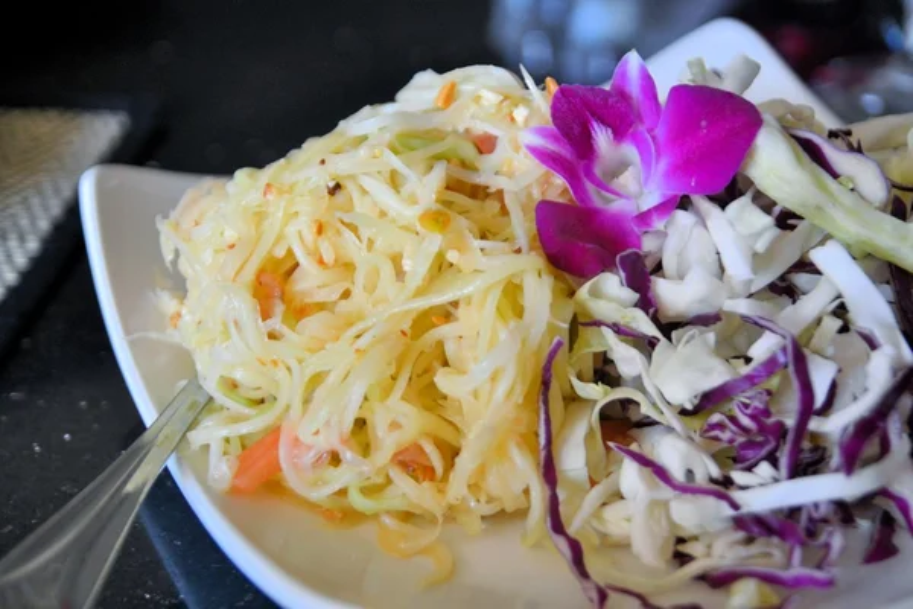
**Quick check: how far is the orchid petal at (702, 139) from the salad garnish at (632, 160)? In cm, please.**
2.0 cm

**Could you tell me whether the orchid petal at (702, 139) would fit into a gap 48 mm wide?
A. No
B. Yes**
B

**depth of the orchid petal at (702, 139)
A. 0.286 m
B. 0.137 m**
A

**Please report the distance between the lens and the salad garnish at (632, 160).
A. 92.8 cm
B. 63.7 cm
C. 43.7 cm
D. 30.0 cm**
D

